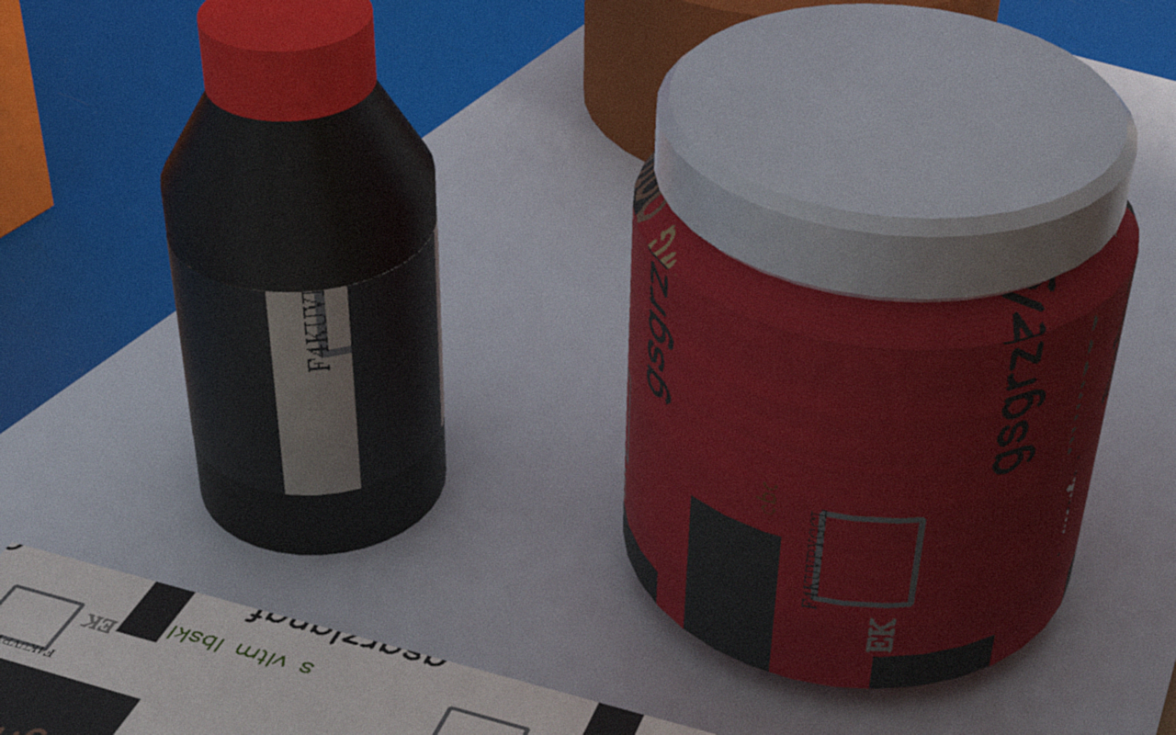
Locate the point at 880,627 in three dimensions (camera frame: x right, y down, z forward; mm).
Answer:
(50, 44, 329)

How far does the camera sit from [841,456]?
1.013 feet

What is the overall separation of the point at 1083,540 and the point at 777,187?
12.4cm

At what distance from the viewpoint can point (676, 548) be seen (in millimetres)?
341

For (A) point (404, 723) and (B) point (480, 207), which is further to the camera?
(B) point (480, 207)

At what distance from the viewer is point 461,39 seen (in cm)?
195.5

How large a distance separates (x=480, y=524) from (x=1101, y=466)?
128 mm

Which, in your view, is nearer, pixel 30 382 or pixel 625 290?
pixel 625 290

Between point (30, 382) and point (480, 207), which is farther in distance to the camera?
point (30, 382)

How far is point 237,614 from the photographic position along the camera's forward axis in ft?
1.074

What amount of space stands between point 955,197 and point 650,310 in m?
0.057

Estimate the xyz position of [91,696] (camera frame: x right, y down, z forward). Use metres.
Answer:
(-0.080, 0.053, 0.311)

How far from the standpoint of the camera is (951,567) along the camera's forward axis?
0.323m

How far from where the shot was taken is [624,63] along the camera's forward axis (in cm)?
49.0

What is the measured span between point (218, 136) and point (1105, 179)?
14.8 centimetres

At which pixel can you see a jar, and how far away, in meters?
(872, 338), 0.296 meters

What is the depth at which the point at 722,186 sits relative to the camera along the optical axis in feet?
0.980

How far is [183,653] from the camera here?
319 mm
